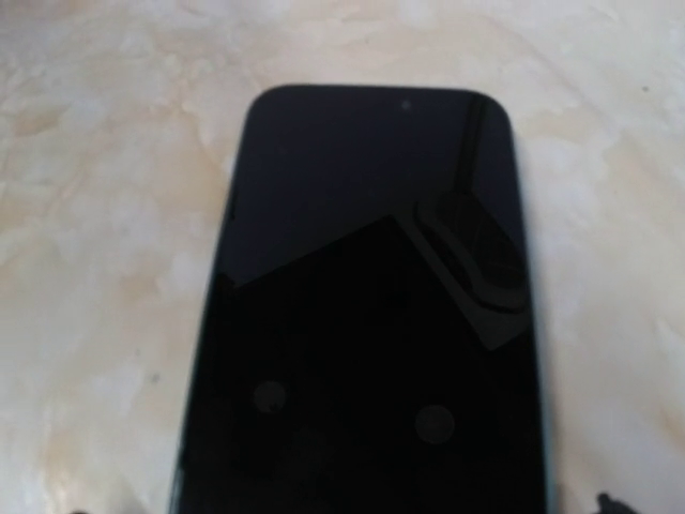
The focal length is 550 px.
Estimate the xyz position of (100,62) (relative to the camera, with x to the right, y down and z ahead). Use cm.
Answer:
(-8.2, -6.7, 17.3)

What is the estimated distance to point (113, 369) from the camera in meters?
0.116

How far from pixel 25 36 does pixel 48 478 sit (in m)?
0.167

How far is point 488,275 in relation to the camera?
4.59 inches

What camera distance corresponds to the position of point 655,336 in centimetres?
11.7

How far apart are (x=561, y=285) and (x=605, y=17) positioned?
12.3 cm

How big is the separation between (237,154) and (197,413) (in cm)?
6.6

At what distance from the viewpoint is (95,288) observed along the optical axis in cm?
12.7

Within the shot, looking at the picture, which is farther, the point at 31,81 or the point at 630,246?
the point at 31,81

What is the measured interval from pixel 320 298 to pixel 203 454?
0.040 m

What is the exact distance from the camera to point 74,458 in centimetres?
10.5

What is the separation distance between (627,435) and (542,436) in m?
0.024

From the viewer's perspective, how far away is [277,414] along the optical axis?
0.102 metres

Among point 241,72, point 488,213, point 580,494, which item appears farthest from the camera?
point 241,72

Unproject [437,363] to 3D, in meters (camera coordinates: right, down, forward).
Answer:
(0.020, 0.021, 0.107)

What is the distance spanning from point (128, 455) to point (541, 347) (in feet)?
0.301

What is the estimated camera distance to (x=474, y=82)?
162mm

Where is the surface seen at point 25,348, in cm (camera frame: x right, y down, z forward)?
(-7.4, 2.2, 11.8)

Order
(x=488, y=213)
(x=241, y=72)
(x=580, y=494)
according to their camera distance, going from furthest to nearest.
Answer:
(x=241, y=72), (x=488, y=213), (x=580, y=494)

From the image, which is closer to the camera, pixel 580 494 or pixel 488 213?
pixel 580 494

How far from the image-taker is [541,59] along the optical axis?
169mm

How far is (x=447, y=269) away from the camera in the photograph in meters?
0.118

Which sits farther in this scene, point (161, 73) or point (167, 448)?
point (161, 73)
